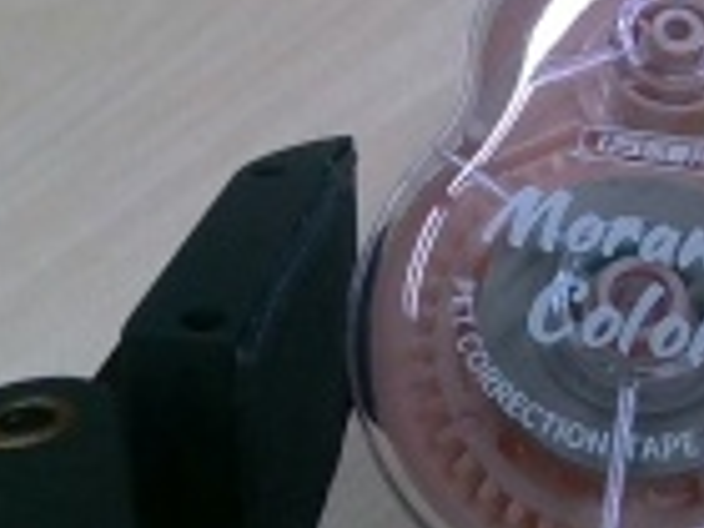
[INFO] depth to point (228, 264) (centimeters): 8.2
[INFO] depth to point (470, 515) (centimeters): 8.4
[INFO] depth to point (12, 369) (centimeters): 15.9
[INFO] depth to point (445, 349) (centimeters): 8.8
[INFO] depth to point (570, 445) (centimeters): 8.3
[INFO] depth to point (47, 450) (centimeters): 6.9
